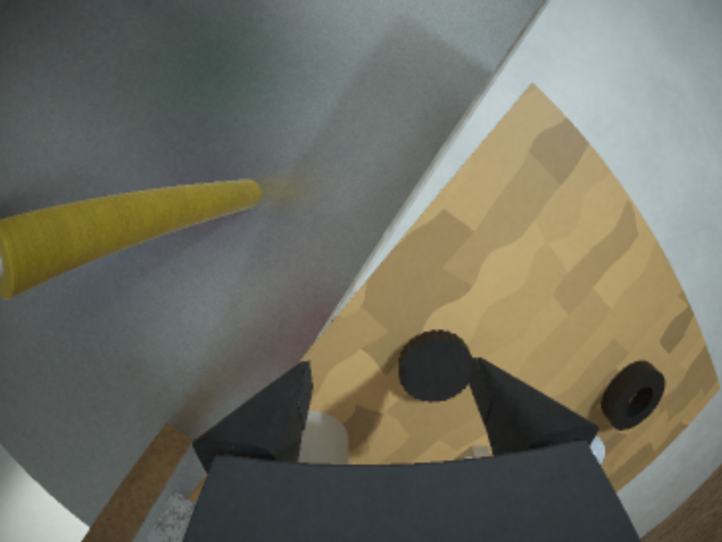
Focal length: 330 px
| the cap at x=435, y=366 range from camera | 8.0 inches |
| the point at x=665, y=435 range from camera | 9.1 inches |
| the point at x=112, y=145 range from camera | 37.3 inches |
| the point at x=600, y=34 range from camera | 5.7 inches |
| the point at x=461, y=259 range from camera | 7.7 inches |
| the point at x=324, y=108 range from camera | 34.9 inches |
